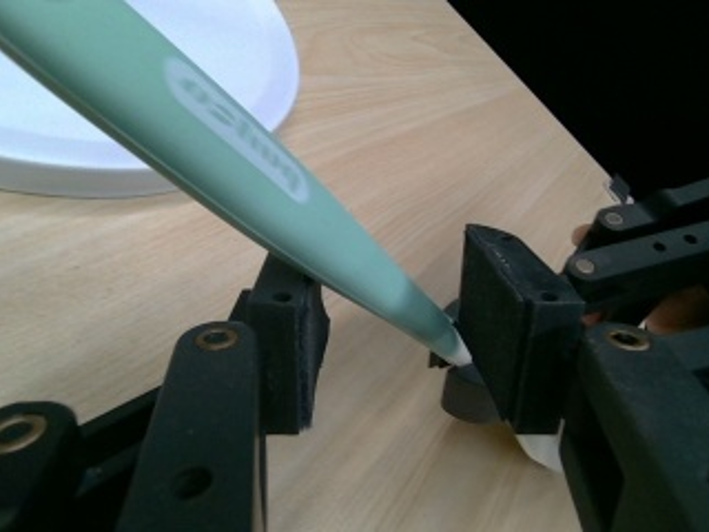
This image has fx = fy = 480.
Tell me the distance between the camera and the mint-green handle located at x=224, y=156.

roughly 58 mm

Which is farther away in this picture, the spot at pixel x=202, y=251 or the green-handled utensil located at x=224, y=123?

the spot at pixel x=202, y=251

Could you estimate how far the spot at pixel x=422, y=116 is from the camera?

roughly 300 mm

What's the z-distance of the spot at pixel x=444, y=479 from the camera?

roughly 158 mm

